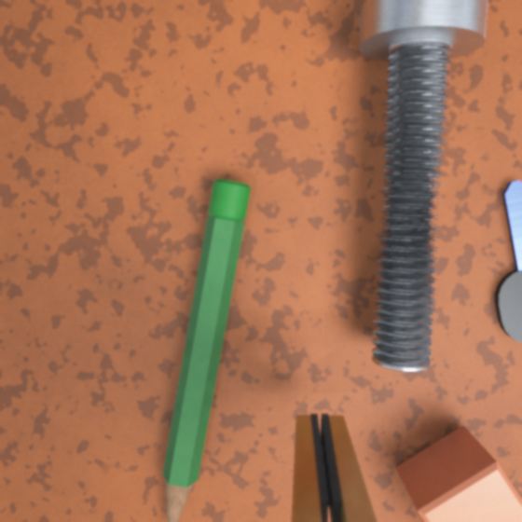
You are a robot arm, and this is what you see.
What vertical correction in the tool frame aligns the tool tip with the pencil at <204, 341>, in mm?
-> Up by 18 millimeters.
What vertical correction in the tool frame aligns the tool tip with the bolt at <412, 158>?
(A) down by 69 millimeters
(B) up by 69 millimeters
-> (B) up by 69 millimeters
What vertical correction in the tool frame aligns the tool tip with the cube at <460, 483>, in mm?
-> Down by 13 millimeters.
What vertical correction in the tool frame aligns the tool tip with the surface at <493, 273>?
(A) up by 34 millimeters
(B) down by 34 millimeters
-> (A) up by 34 millimeters
